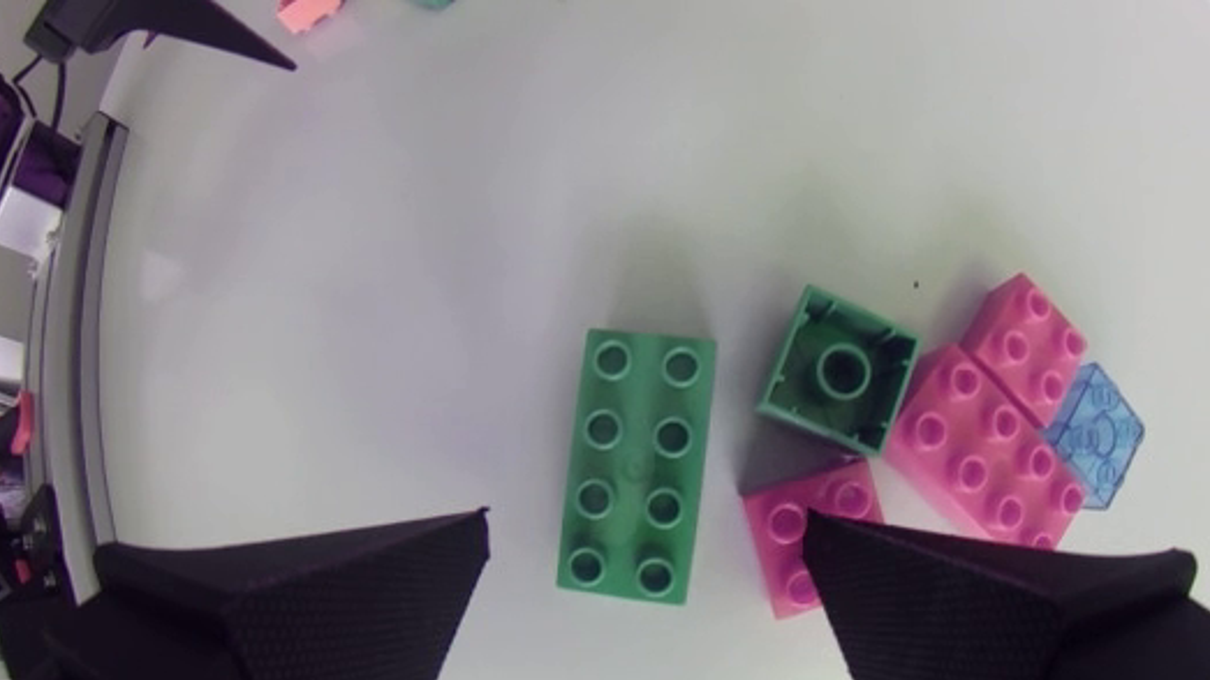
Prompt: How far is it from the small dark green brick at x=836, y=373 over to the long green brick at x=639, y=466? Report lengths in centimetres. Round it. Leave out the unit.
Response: 5

